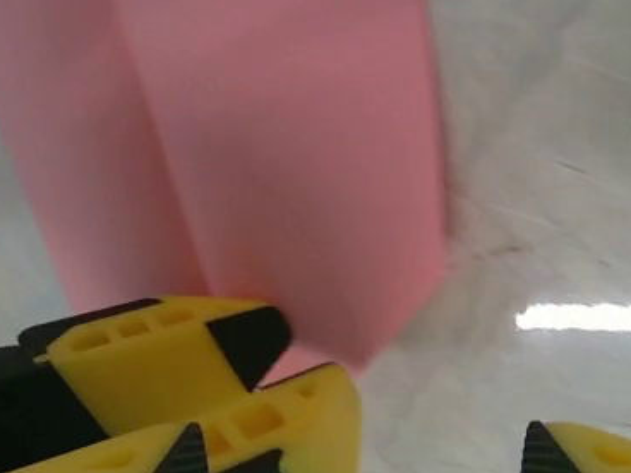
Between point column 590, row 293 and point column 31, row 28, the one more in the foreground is point column 590, row 293.
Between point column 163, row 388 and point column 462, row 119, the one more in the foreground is point column 462, row 119.
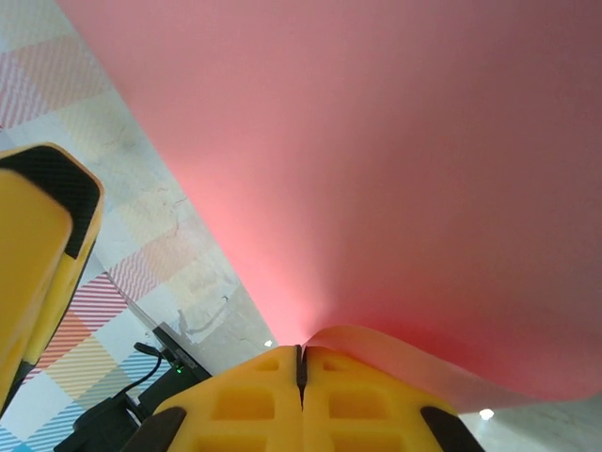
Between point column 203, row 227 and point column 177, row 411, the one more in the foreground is point column 177, row 411.
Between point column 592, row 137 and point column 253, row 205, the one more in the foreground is point column 592, row 137.
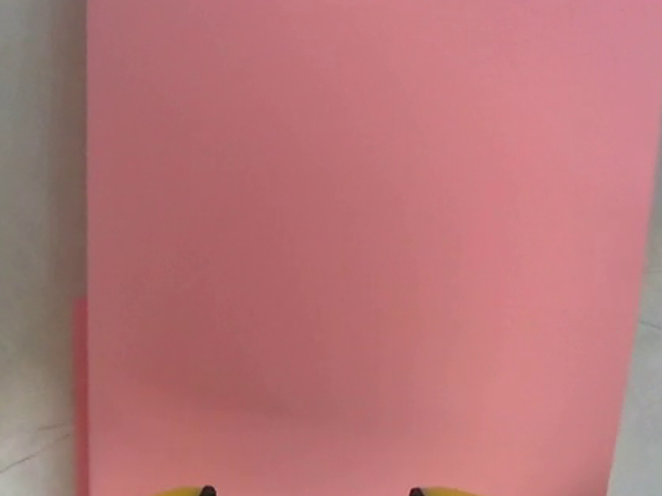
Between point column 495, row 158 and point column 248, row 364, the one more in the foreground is point column 248, row 364.
